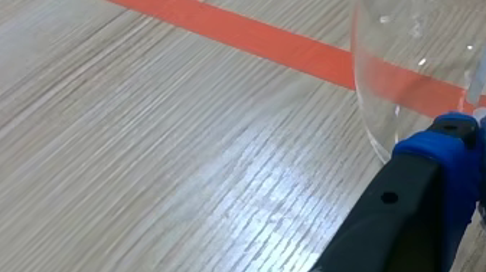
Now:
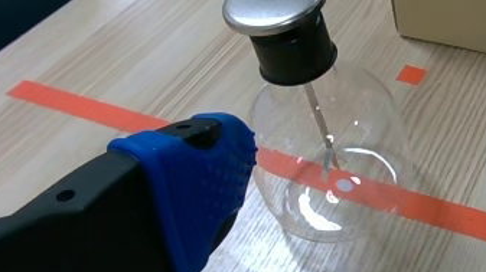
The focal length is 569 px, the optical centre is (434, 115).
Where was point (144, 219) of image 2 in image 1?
on the gripper
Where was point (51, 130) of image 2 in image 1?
[22, 0]
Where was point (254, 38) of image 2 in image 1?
out of view
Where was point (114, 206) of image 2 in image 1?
on the gripper
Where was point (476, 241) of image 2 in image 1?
out of view
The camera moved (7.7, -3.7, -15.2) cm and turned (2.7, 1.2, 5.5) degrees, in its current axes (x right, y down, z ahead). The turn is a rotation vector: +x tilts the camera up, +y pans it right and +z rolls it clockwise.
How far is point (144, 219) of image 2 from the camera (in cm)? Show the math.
Match in image 1: it moves with the camera, so can't triangulate
Depth by eye ~ 8.5 cm
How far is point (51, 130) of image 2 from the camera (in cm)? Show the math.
Match in image 1: (22, 0)
Lens distortion: too large to triangulate
Depth by eye ~ 43.7 cm
